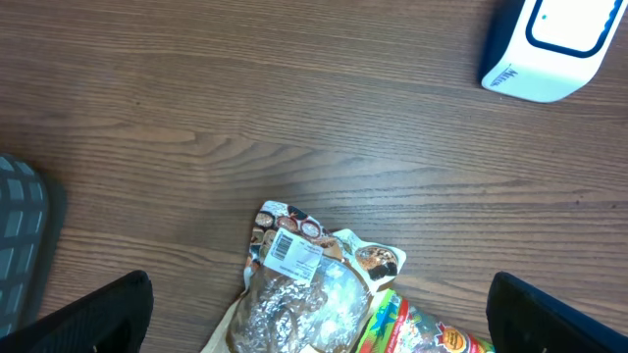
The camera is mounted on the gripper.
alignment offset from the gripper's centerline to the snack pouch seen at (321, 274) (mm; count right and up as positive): (5, -144)
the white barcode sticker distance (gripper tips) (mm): 216
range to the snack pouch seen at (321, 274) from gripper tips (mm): 216
